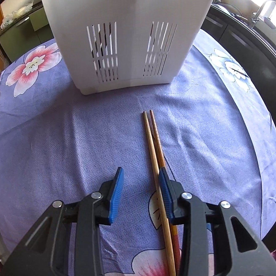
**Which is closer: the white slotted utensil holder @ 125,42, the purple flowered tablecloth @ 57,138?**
white slotted utensil holder

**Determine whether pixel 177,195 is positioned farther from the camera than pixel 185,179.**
no

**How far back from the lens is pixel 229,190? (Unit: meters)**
0.129

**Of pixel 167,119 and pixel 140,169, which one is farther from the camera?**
pixel 167,119

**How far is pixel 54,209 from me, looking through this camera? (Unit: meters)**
0.061

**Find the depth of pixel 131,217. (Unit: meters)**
0.115

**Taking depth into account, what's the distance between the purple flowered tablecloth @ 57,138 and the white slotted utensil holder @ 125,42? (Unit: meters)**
0.127

